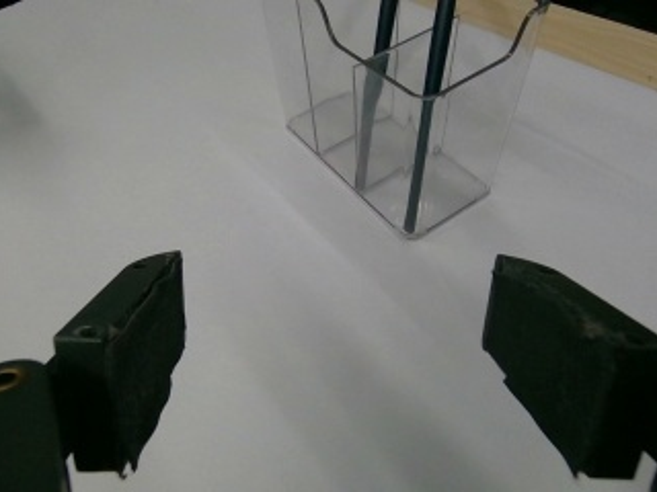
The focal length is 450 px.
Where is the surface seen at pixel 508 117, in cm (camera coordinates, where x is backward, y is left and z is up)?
(-20.7, -8.0, 5.8)

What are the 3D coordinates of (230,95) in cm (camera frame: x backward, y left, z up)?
(-32.8, 7.3, 11.3)

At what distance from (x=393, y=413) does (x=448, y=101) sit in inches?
4.88

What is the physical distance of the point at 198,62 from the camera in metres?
0.362

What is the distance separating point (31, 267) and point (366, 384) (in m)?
0.204

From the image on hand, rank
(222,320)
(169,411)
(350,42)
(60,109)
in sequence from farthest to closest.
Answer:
(60,109) > (350,42) > (222,320) > (169,411)

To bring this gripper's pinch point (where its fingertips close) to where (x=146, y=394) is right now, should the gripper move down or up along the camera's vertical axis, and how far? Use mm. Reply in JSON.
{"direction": "down", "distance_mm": 19}

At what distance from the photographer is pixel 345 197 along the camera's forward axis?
256 millimetres

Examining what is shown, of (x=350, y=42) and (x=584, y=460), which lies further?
(x=350, y=42)

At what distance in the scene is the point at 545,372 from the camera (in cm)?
8.2

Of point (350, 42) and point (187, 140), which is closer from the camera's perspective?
point (350, 42)

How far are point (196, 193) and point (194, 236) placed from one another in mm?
34

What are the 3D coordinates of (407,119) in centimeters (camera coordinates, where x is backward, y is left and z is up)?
(-17.6, -3.0, 4.9)

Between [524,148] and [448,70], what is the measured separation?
7.3 cm

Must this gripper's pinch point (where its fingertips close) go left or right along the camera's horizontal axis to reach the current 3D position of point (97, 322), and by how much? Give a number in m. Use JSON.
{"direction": "left", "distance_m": 0.034}

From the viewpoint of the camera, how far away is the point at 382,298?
0.215 m

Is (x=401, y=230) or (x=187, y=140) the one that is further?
(x=187, y=140)

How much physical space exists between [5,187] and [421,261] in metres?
0.285

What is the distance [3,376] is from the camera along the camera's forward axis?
0.060m

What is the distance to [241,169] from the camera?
27.9 cm

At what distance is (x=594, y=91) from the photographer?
0.967 feet

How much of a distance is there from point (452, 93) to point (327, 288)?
0.342 ft

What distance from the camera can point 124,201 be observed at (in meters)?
0.272

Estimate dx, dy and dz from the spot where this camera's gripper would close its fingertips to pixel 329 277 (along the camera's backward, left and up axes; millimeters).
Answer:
(-112, -1, -9)

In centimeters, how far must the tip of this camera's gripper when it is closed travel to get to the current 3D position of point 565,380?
5.6

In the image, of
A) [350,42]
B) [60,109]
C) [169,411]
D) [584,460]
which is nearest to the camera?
[584,460]

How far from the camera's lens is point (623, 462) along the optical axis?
7.2cm
